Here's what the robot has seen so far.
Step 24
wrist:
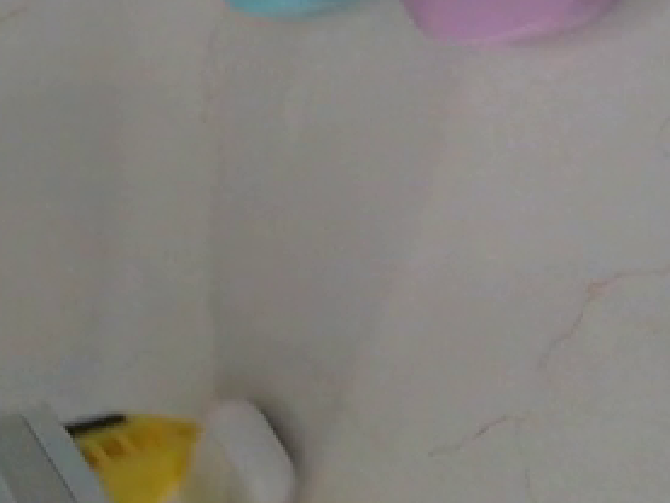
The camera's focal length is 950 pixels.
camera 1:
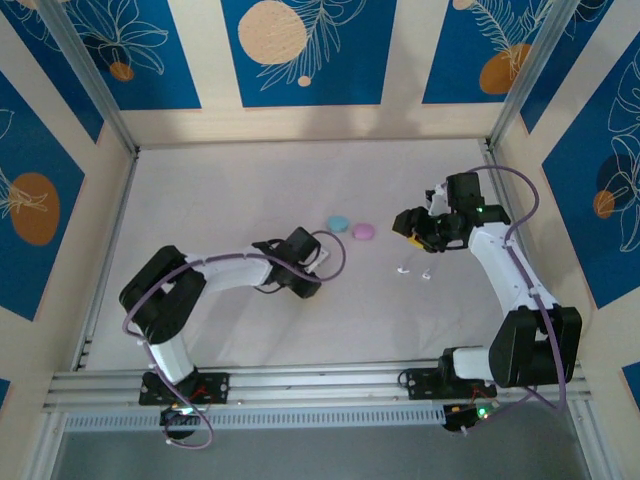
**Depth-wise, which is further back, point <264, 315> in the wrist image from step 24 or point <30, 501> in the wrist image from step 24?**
Point <264, 315> in the wrist image from step 24.

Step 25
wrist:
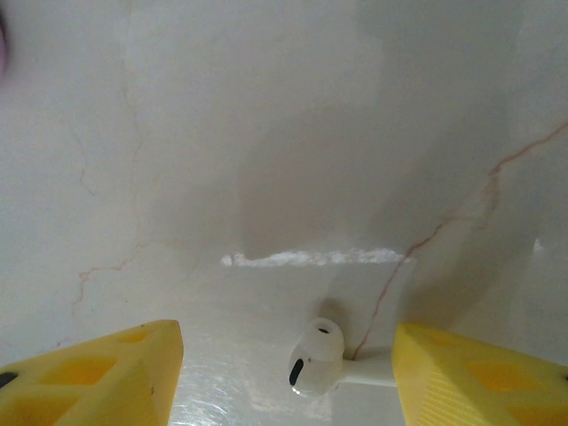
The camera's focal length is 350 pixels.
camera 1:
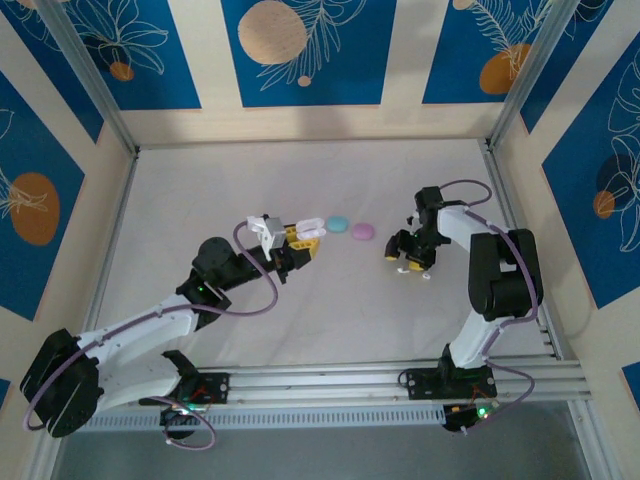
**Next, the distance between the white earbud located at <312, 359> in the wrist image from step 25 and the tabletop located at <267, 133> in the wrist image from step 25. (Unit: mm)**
63 mm.

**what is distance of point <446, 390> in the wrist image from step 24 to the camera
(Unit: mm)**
288 mm.

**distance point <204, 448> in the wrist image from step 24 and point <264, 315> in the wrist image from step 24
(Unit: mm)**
53 mm.

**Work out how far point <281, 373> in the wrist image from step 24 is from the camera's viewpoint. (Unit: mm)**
340 mm.

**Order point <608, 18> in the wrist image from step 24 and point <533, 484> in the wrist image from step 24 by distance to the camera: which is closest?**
Point <608, 18> in the wrist image from step 24.

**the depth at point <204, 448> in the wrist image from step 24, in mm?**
344 mm.

